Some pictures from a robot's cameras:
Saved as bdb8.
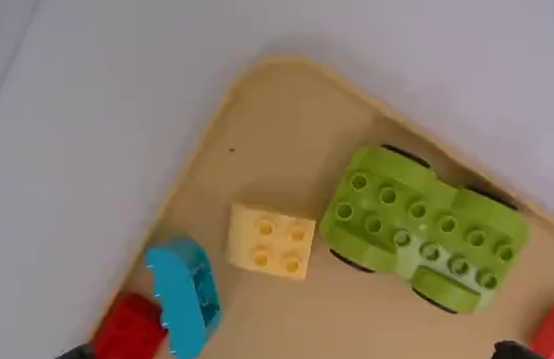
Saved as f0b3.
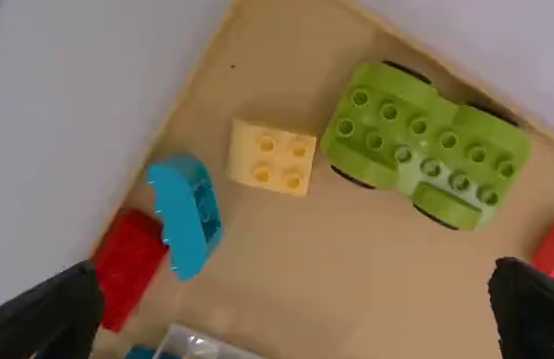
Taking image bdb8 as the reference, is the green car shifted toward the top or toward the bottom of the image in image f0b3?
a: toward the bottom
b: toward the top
b: toward the top

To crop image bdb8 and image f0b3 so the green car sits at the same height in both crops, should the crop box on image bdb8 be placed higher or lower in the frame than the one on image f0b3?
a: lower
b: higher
a: lower

